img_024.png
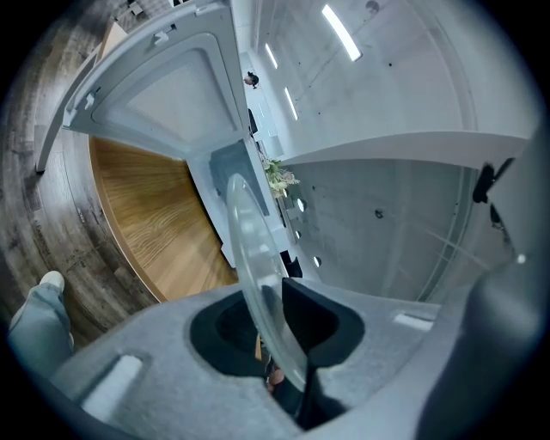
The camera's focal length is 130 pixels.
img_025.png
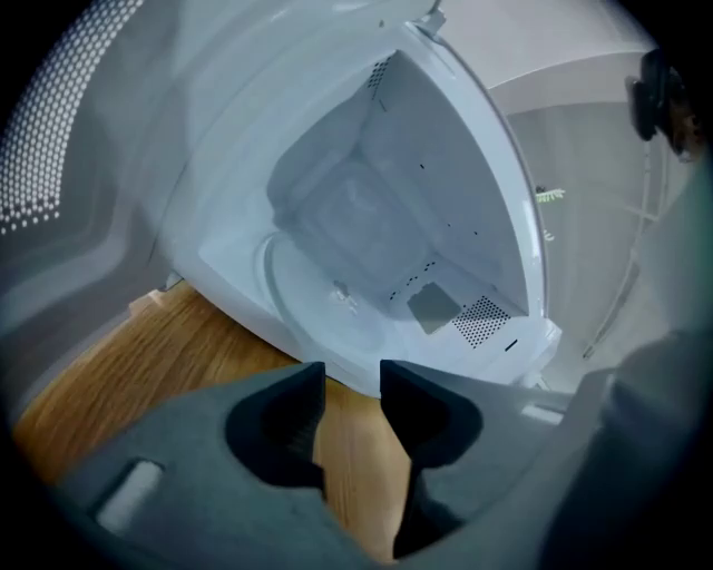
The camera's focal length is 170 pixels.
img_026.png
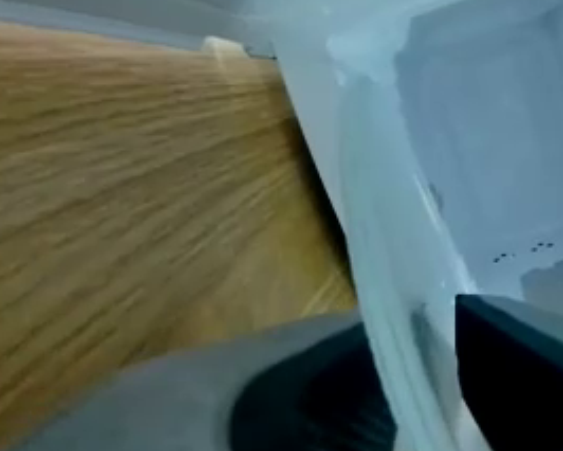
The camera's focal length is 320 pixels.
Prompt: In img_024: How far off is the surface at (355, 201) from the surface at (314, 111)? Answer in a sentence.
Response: The Euclidean distance from the surface at (314, 111) to the surface at (355, 201) measures 291 centimeters.

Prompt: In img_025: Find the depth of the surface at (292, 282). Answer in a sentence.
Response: The z-distance from the camera to the surface at (292, 282) is 15 centimeters.

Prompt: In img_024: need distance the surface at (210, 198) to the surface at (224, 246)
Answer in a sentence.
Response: Going straight from the surface at (210, 198) to the surface at (224, 246) covers 17 centimeters.

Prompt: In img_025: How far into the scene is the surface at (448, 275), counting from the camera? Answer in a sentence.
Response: The surface at (448, 275) has a depth from the camera of 29 centimeters.

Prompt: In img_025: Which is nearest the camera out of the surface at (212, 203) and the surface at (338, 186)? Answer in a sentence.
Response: Between the surface at (338, 186) and the surface at (212, 203), the nearer to the camera turns out to be the surface at (212, 203).

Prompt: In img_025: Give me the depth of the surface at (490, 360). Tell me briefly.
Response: The depth of the surface at (490, 360) is 17 centimeters.

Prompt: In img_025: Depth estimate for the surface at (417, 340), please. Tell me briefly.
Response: The depth of the surface at (417, 340) is 25 centimeters.

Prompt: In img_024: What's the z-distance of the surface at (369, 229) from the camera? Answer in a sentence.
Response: The picture puts the surface at (369, 229) at a depth of 260 centimeters.

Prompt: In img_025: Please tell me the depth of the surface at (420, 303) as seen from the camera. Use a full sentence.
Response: The camera's distance to the surface at (420, 303) comes out to 30 centimeters.

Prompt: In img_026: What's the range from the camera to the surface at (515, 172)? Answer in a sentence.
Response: The range from the camera to the surface at (515, 172) is 31 centimeters.

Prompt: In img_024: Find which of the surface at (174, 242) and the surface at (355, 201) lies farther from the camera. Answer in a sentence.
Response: As for the surface at (174, 242) and the surface at (355, 201), the farther away is the surface at (355, 201).

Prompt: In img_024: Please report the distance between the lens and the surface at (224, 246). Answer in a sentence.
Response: The camera is separated from the surface at (224, 246) by 43 centimeters.

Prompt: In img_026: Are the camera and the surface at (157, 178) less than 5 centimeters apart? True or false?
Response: False

